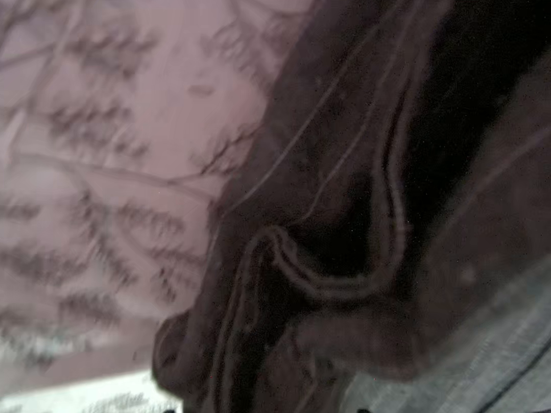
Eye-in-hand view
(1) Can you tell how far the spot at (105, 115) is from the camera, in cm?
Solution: 6.9 cm
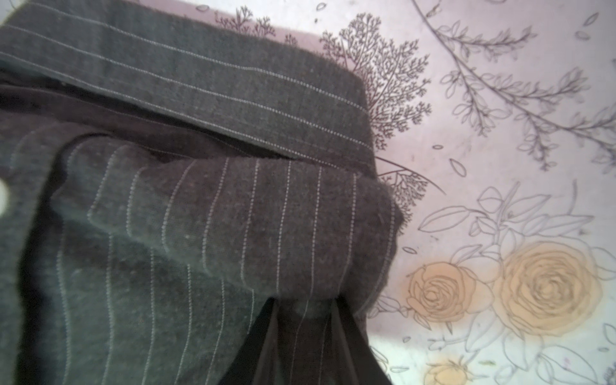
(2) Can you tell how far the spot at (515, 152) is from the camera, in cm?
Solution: 8.5 cm
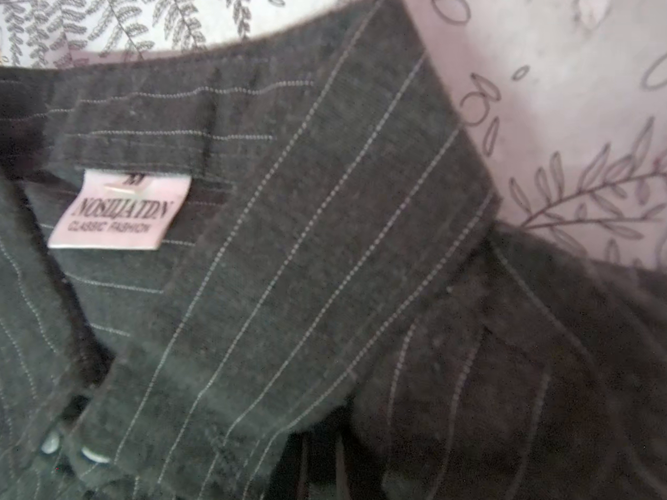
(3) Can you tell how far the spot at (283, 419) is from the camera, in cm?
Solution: 9.1 cm
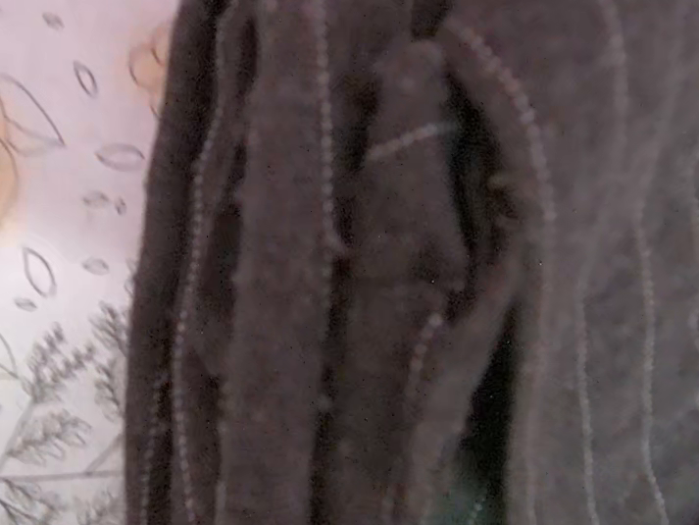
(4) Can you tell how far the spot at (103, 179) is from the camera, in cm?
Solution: 12.5 cm
